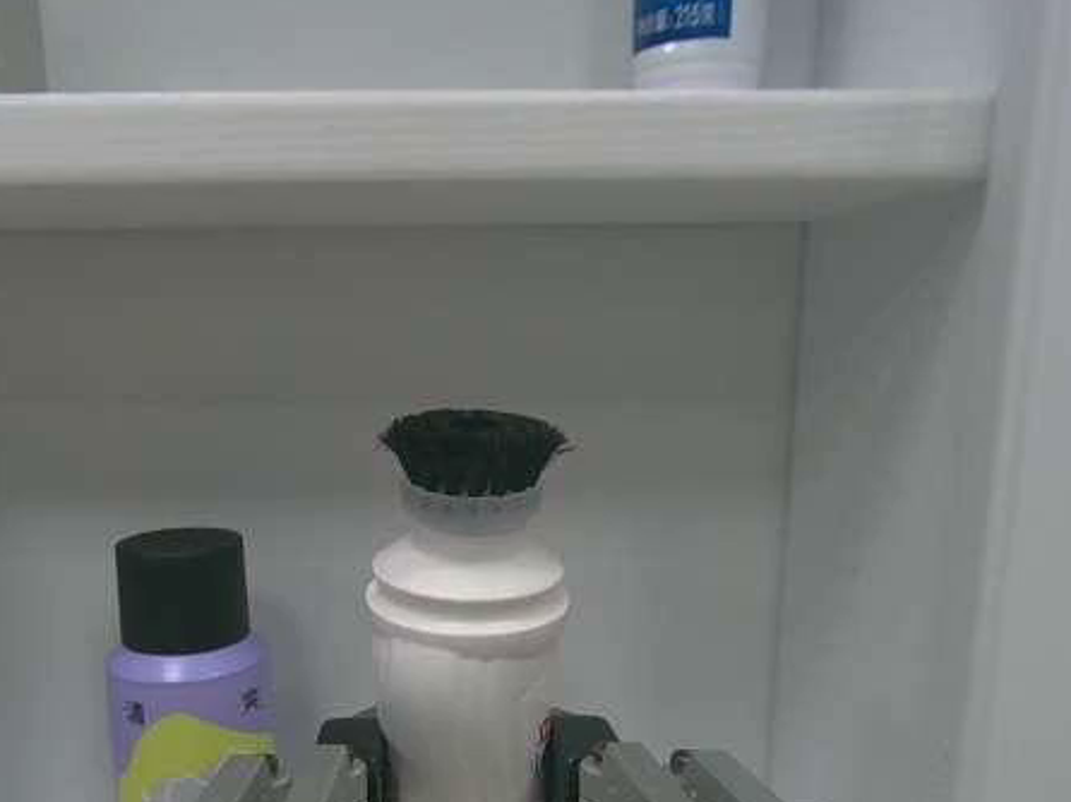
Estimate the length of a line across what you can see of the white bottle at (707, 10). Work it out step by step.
Actual size ~ 3.3 cm
Edge pixels: (635, 10), (767, 10)
Size in the image = 767 - 635 = 132 px
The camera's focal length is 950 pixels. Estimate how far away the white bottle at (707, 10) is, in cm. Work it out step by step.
Depth = focal length * actual size / size in the image = 950 * 3.3 / 132 = 23.8 cm
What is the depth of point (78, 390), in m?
0.29
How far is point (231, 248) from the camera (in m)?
0.28
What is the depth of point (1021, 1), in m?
0.17
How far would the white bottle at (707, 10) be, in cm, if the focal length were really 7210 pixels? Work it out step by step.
Depth = focal length * actual size / size in the image = 7210 * 3.3 / 132 = 180.2 cm
